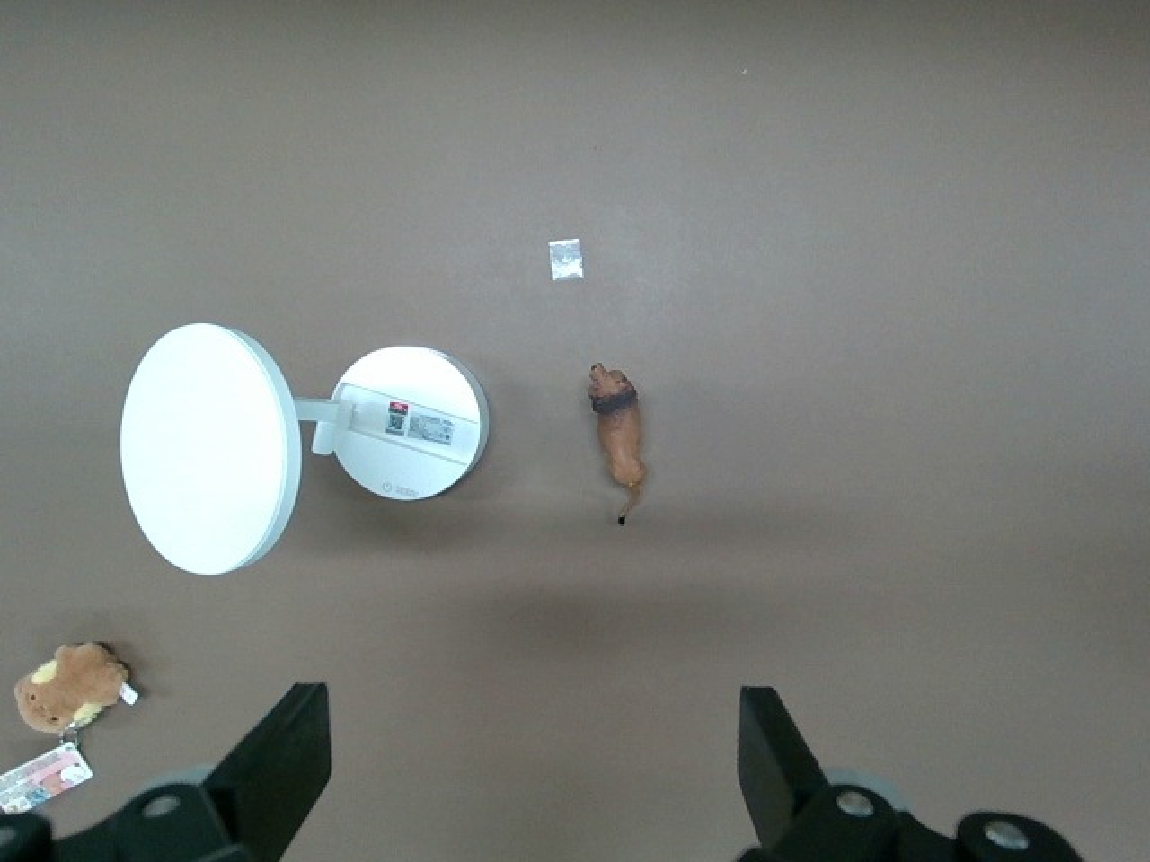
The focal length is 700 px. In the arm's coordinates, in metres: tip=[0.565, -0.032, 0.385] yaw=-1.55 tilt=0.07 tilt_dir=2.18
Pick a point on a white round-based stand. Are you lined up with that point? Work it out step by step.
White round-based stand: pixel (209, 426)
Spot straight below the gripper: (595, 455)
Offset right in the image ≈ -0.169 m
Offset up in the image ≈ 0.052 m
Image right, in the arm's axes = (cos(yaw), sin(yaw)) = (cos(-1.55), sin(-1.55)) = (0.021, -1.000)
Image up, in the arm's axes = (-sin(yaw), cos(yaw)) = (1.000, 0.021)
Move = offset right × image right + offset up × image up = -0.169 × (0.021, -1.000) + 0.052 × (1.000, 0.021) = (0.048, 0.170) m
Target = tip + move = (0.565, -0.032) + (0.048, 0.170) = (0.613, 0.138) m
Length of the move = √(0.048² + 0.170²) = 0.177 m
Lined up (within 0.02 m)? 0.177 ≥ 0.02, so no
